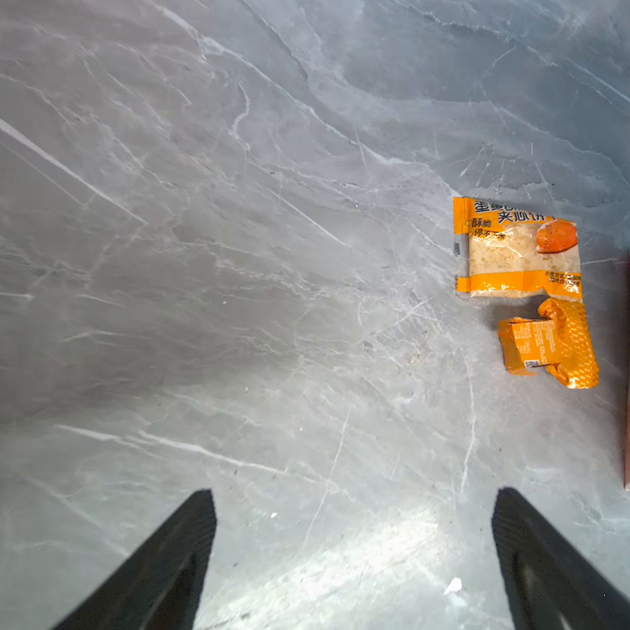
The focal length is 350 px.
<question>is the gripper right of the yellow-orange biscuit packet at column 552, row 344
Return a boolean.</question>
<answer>false</answer>
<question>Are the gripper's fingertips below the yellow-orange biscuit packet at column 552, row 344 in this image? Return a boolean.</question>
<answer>True.</answer>
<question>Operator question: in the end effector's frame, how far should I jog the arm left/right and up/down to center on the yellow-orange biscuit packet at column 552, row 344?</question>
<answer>You'd move 0.154 m to the right and 0.056 m down.</answer>
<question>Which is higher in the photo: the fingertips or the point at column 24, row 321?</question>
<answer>The point at column 24, row 321 is higher in the photo.</answer>
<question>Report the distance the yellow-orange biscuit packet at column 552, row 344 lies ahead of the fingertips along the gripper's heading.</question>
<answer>About 0.167 m, forward only.</answer>
